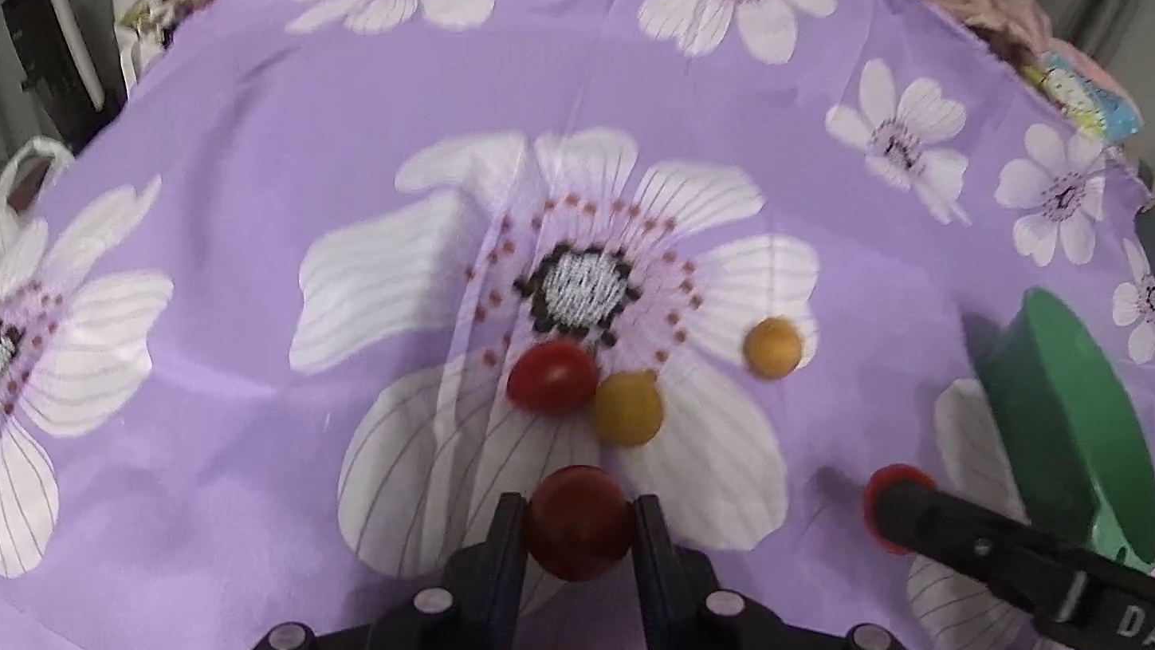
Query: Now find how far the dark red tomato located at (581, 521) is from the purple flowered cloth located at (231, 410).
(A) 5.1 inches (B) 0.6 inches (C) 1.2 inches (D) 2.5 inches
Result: A
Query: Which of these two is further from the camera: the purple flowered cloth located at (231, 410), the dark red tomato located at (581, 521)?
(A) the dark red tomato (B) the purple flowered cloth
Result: B
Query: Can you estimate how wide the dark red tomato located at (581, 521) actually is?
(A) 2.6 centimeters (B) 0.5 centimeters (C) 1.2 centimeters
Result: A
